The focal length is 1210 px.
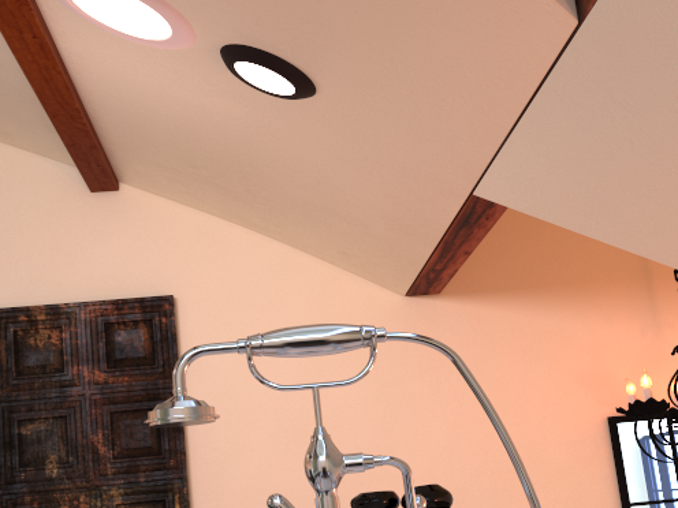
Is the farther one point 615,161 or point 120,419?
point 120,419

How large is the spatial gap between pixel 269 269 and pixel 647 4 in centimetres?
283

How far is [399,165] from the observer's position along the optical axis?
3037 mm

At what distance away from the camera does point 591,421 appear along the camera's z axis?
4394mm

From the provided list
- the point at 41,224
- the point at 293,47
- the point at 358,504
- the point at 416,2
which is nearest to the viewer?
the point at 416,2

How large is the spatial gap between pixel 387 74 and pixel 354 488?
2.15m

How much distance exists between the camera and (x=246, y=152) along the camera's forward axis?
351 centimetres

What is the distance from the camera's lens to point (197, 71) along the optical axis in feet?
9.83

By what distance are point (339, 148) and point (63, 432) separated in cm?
171

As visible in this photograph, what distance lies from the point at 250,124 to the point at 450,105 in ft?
2.84

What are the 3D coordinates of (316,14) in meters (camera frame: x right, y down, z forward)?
(-0.04, -0.47, 2.38)

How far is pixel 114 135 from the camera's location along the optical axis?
12.8 feet

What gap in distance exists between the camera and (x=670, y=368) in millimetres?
4456

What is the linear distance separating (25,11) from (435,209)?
1.16 m

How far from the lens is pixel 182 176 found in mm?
4095

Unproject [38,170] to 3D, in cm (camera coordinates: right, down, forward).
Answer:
(-111, -31, 451)

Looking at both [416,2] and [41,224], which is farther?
[41,224]

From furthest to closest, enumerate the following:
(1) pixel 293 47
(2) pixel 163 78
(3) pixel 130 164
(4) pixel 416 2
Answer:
1. (3) pixel 130 164
2. (2) pixel 163 78
3. (1) pixel 293 47
4. (4) pixel 416 2

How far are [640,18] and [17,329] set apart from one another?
9.91ft

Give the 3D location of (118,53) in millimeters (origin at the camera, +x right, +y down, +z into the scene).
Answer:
(-559, -507, 3087)

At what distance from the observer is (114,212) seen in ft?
14.7

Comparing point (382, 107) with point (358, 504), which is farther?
point (358, 504)

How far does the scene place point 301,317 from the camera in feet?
14.5
